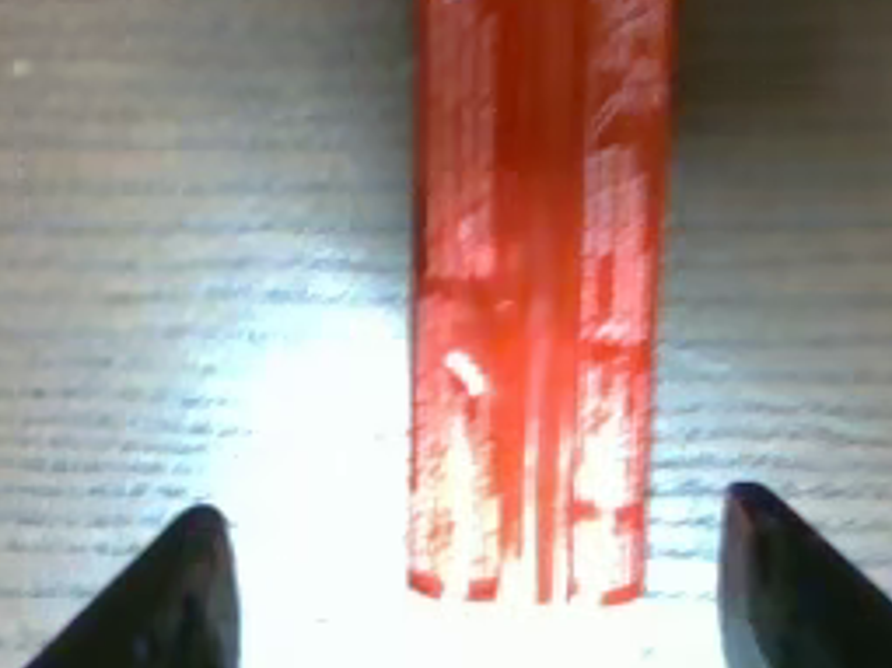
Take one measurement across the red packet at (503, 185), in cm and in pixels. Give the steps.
Actual size ≈ 2.9 cm
Endpoints: (418, 185), (662, 185)
Size in pixels = 662 − 418 = 244 px
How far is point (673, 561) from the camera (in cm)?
14.5
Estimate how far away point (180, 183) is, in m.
0.143
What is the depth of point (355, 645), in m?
0.151
